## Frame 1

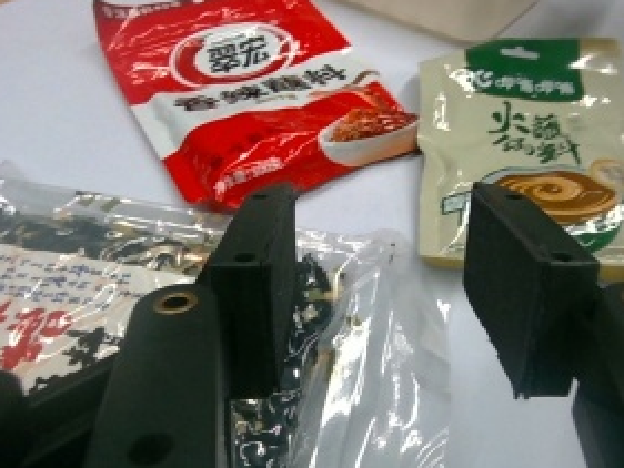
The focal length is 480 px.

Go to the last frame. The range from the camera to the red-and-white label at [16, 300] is 202 mm.
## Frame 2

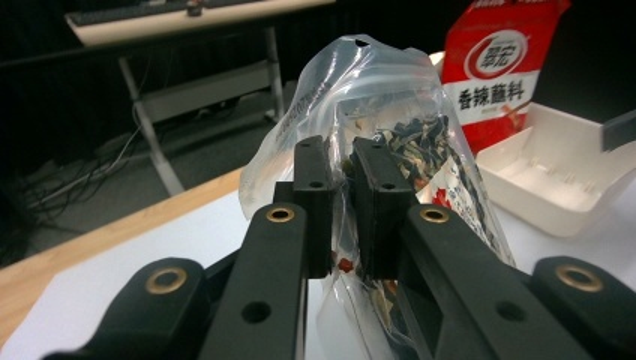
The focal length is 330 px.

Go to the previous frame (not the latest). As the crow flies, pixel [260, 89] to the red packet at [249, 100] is 17 mm.
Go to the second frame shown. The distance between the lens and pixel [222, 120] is 2166 mm.
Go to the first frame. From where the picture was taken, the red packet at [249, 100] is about 295 mm away.
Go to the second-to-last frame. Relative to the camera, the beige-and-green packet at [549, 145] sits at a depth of 254 mm.
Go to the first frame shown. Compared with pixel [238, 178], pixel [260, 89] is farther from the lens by 69 mm.
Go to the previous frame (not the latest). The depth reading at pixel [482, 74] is 291 mm.
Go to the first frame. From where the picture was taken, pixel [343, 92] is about 293 mm away.
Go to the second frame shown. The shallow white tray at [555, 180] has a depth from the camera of 475 mm.
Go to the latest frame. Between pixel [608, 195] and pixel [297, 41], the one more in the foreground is pixel [608, 195].
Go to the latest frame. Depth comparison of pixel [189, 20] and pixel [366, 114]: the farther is pixel [189, 20].
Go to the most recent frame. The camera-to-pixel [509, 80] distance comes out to 451 mm.
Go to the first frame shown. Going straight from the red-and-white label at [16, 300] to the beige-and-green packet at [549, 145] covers 264 mm.
